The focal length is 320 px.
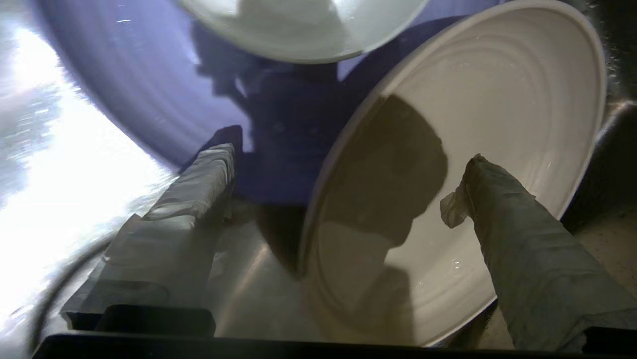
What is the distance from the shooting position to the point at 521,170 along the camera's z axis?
197 mm

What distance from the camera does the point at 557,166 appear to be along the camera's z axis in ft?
0.652

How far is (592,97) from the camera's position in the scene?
0.178m

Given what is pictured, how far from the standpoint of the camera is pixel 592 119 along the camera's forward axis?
186 millimetres

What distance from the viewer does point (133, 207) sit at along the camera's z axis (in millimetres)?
141

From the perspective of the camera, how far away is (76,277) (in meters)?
0.137

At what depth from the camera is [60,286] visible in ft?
0.442

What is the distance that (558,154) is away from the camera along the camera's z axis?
0.196m

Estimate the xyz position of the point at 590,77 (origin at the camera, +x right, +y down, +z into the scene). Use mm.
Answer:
(145, -55, 171)

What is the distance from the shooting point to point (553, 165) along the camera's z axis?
199mm
